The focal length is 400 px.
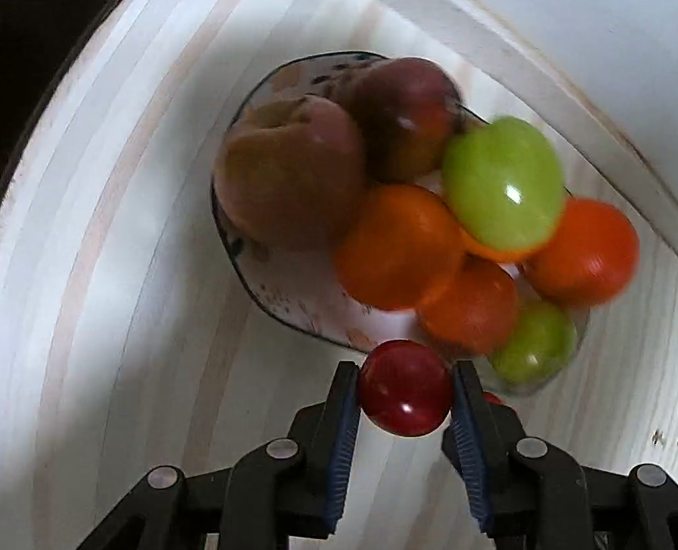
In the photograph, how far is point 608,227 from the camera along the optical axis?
20.5 cm

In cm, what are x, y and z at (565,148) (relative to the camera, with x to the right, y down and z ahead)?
(19.5, -11.2, 29.6)

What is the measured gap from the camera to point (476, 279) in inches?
7.56

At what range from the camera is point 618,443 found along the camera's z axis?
329 mm

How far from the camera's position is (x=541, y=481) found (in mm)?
60

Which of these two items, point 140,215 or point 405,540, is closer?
point 140,215

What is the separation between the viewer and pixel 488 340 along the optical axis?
0.639 feet

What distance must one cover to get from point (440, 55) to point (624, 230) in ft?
0.58

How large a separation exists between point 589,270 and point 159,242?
0.24 m

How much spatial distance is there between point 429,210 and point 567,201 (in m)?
0.12

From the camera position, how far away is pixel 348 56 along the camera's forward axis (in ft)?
0.64

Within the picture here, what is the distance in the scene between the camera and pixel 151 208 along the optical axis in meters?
0.19

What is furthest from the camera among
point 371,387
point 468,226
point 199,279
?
point 199,279

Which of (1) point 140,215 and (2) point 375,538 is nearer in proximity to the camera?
(1) point 140,215

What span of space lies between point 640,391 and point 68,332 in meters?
0.52

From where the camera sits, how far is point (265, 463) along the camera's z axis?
73 millimetres

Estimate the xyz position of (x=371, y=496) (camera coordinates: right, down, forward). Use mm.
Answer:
(16, 139, 224)

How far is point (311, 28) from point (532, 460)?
0.820 ft

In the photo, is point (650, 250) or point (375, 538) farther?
point (650, 250)

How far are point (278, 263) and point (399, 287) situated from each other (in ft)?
0.20

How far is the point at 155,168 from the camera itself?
0.613 feet

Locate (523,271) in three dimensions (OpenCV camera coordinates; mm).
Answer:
(121, -2, 244)

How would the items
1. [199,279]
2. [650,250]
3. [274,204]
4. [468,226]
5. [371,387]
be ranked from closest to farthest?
[371,387] → [274,204] → [468,226] → [199,279] → [650,250]
